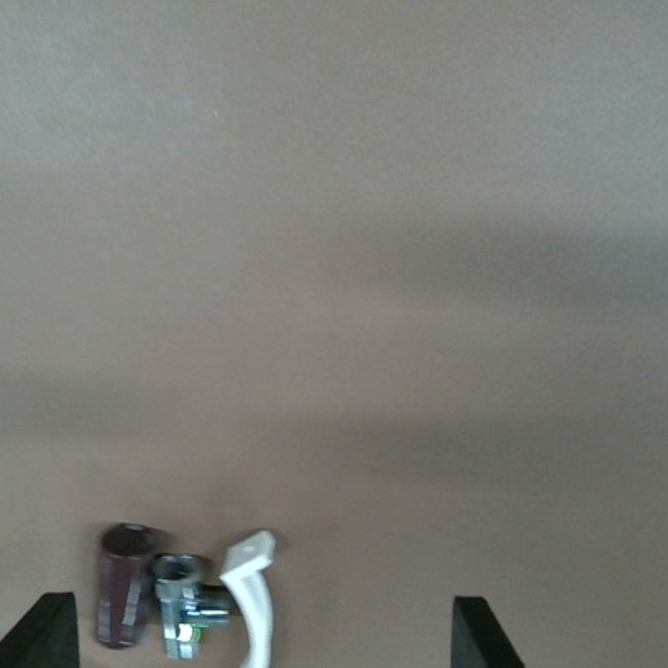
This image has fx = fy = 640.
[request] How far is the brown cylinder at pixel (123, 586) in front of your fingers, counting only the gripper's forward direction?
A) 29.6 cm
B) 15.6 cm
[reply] B) 15.6 cm
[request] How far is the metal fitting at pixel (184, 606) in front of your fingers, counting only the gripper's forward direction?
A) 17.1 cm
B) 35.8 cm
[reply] A) 17.1 cm
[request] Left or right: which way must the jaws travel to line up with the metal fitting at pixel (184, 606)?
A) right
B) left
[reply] B) left
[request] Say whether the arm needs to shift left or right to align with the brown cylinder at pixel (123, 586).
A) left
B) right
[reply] A) left
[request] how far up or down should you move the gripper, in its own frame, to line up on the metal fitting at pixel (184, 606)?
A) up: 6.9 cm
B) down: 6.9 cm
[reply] B) down: 6.9 cm
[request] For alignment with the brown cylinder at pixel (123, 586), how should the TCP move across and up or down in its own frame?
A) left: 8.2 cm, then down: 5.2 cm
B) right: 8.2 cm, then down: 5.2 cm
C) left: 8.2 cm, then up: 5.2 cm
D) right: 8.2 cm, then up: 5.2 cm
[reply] A) left: 8.2 cm, then down: 5.2 cm
